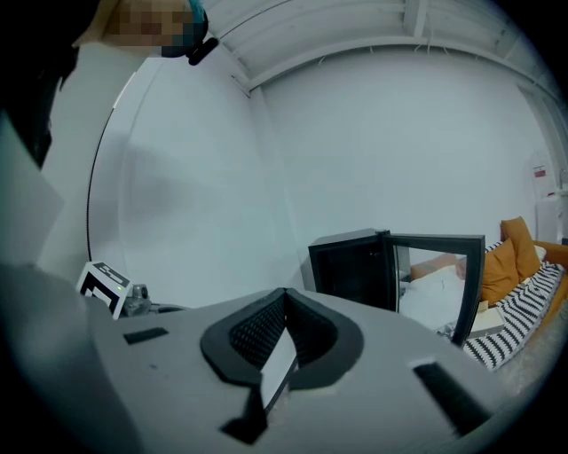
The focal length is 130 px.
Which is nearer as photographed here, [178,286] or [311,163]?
[178,286]

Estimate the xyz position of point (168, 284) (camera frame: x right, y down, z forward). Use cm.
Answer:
(-40.4, 20.7, 35.5)

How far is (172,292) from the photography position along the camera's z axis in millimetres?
361

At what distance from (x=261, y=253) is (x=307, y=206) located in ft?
1.608

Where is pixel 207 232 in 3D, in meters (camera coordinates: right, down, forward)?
(-0.350, 0.036, 0.557)

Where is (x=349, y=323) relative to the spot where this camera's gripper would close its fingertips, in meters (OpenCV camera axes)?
(0.040, -0.002, -0.051)

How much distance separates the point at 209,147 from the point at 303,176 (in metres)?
0.688

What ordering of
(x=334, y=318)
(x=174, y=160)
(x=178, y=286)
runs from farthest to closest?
(x=174, y=160) → (x=178, y=286) → (x=334, y=318)

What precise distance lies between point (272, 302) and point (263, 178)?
1.138 metres

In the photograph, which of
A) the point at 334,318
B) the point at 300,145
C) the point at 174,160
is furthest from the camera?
the point at 300,145

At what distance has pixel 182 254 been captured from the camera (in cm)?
43.4

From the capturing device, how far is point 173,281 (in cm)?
37.6

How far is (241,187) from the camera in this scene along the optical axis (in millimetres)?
841

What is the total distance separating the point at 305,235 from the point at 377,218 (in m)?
0.540

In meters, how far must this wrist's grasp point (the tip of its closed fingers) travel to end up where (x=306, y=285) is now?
1.034

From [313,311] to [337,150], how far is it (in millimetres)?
1125

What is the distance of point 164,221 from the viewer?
0.395 m

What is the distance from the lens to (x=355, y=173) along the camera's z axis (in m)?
0.880

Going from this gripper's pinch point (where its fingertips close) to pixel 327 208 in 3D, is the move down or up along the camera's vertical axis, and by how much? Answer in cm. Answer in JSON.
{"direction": "up", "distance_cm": 17.1}

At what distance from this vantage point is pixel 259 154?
113.5 cm

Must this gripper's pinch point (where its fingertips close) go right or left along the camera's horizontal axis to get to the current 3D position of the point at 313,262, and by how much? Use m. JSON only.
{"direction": "right", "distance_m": 0.160}

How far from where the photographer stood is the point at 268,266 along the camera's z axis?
0.907m

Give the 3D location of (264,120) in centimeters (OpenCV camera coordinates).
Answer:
(-20.6, -104.0, 112.7)

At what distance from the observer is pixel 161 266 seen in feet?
1.161

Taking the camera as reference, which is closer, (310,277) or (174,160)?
(174,160)

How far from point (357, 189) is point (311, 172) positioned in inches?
14.61

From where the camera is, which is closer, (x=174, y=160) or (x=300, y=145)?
(x=174, y=160)
